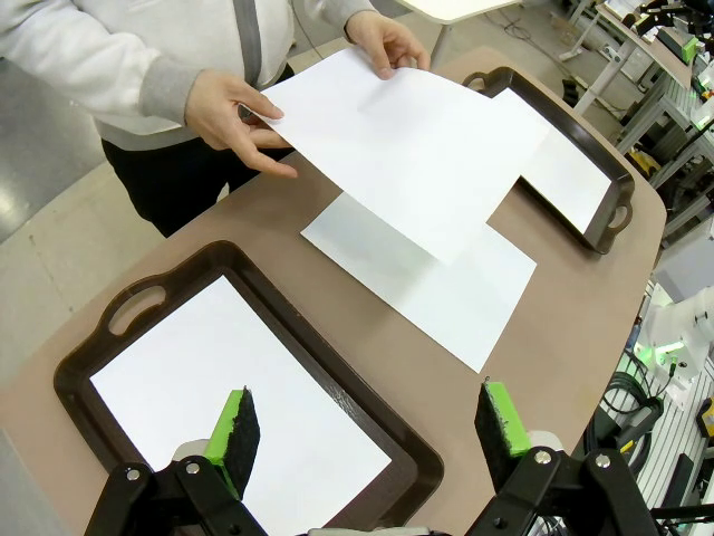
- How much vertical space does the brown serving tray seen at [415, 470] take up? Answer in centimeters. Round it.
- Its top is 2 cm up.
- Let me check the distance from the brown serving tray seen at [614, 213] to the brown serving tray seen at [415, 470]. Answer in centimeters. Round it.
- About 61 cm, straight-line.
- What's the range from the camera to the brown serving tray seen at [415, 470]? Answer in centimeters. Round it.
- It's roughly 43 cm from the lens.
